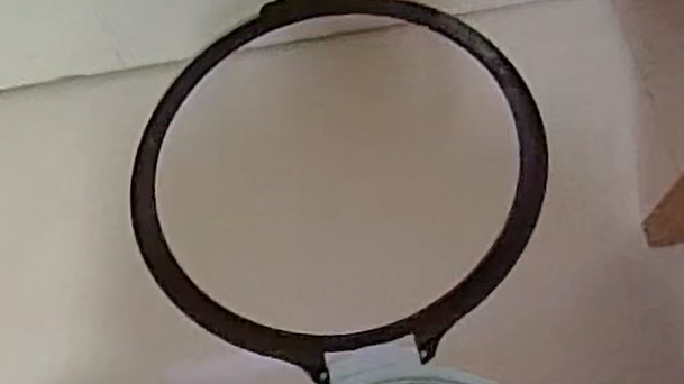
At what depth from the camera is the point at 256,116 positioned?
0.969 metres

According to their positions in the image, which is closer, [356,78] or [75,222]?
[75,222]

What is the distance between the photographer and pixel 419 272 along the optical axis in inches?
37.47

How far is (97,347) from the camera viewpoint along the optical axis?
83.9 cm

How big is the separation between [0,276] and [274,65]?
1.237 feet

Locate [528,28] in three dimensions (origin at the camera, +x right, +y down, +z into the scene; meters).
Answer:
(0.208, -0.182, 0.910)

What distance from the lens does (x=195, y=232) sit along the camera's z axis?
3.195ft

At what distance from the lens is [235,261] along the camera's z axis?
3.222ft

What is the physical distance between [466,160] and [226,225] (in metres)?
0.296

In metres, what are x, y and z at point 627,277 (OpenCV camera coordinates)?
(0.299, 0.090, 0.851)

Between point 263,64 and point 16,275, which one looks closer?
point 16,275

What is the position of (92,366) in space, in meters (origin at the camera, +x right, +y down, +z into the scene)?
(-0.254, 0.178, 0.835)

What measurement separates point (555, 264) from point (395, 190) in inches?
8.02

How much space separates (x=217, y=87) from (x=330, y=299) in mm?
284

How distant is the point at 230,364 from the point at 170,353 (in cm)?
6.4

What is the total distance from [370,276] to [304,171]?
0.148 metres

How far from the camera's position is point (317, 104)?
0.963m

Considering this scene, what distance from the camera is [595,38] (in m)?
0.901

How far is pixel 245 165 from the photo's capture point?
976 mm

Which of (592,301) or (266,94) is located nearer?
(592,301)

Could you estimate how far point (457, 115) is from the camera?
92.2 centimetres
